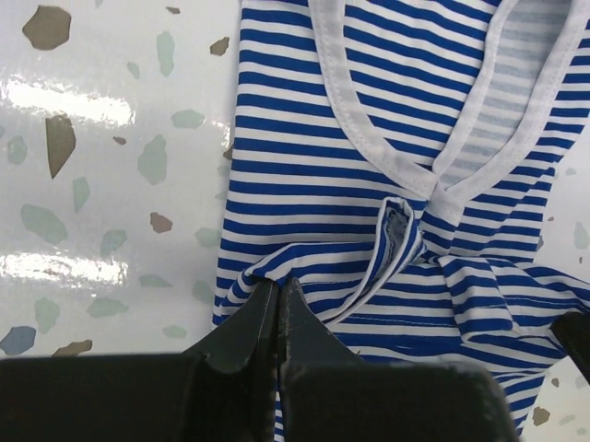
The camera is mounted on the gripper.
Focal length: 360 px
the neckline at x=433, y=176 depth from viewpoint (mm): 188
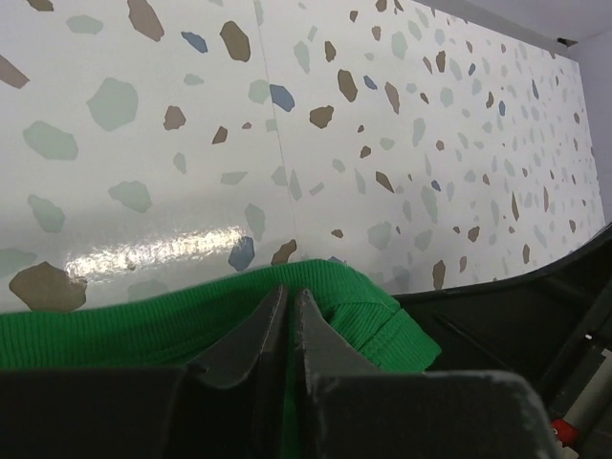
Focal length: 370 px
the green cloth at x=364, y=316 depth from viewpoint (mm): 146
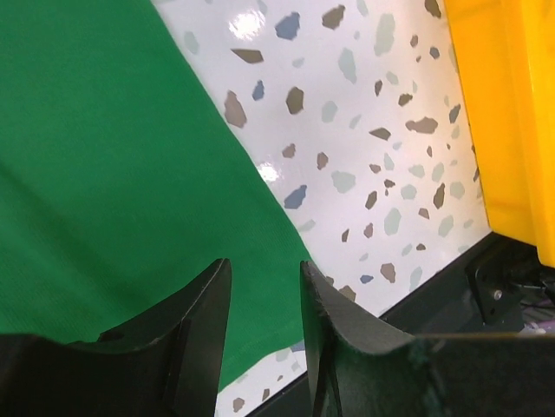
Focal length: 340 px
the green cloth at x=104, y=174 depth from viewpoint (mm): 172
